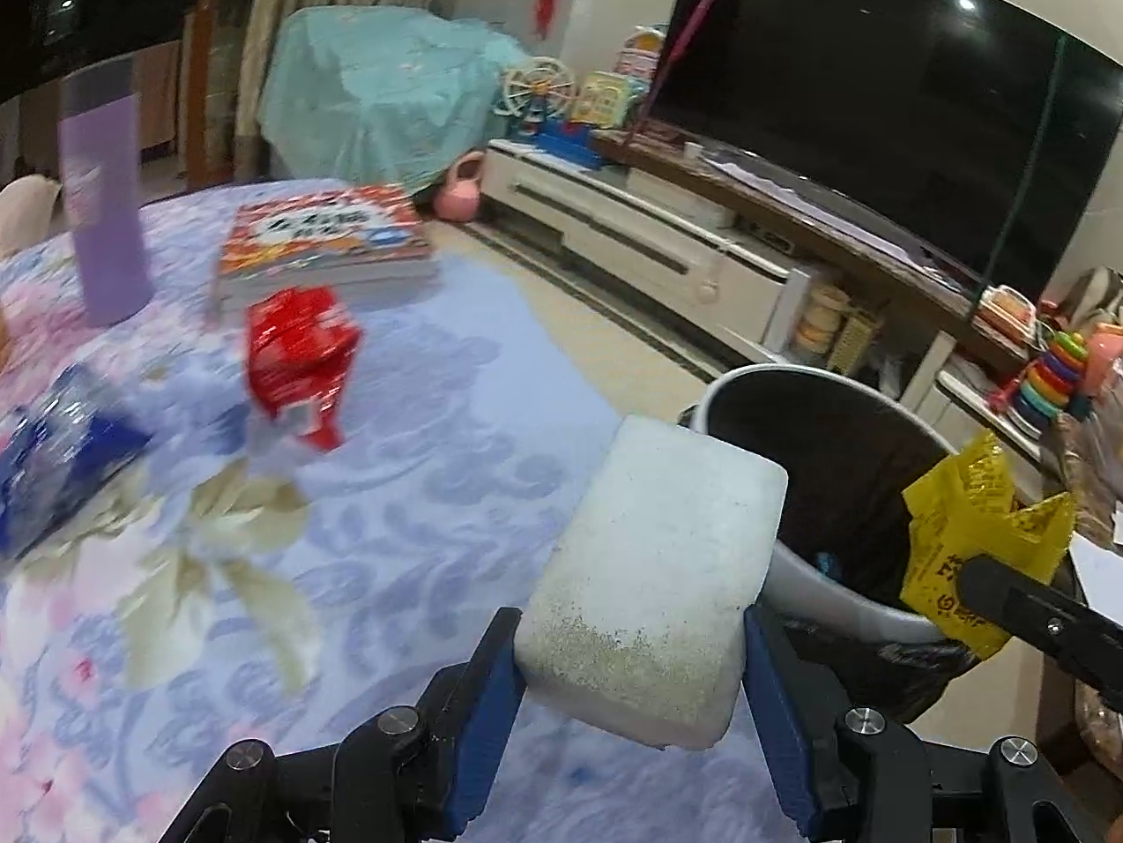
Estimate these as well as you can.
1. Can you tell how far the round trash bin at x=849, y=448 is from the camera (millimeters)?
around 366 mm
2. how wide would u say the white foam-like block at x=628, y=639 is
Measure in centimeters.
around 4.3 cm
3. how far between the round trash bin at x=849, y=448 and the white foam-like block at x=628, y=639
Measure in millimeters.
around 310 mm
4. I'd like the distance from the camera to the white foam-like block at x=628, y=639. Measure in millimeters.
around 104 mm
